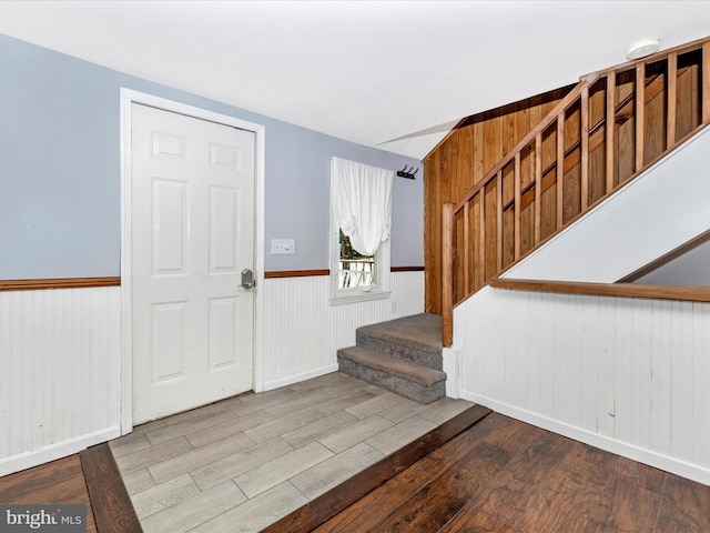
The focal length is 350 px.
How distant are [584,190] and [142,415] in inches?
132

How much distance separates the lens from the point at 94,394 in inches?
86.7

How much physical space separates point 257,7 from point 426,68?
1056mm

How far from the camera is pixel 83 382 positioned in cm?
216

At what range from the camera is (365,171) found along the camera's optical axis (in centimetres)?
370

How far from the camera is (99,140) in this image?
2.18 m

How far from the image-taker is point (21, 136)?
194cm

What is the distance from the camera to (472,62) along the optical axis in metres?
2.12

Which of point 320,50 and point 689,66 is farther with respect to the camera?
point 689,66

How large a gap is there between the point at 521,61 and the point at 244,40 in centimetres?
163

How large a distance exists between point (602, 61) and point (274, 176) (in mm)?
2417

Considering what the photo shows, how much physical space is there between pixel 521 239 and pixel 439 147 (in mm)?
1570

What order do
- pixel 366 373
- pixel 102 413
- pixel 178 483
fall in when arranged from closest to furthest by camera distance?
pixel 178 483, pixel 102 413, pixel 366 373

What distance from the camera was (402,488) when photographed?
5.91 feet

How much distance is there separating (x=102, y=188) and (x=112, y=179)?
0.08 m

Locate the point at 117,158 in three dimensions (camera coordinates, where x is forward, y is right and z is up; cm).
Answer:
(224, -153, 70)

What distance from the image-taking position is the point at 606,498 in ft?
5.74

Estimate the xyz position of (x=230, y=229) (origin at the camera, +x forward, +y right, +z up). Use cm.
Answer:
(280, -100, 30)

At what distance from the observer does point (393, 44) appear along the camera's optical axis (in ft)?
6.35

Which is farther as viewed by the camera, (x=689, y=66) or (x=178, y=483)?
(x=689, y=66)

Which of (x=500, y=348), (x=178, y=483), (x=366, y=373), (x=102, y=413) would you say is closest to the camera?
(x=178, y=483)

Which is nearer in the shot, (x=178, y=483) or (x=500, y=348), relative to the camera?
(x=178, y=483)

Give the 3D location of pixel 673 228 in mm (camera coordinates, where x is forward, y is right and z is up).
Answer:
(1959, 1793, 215)
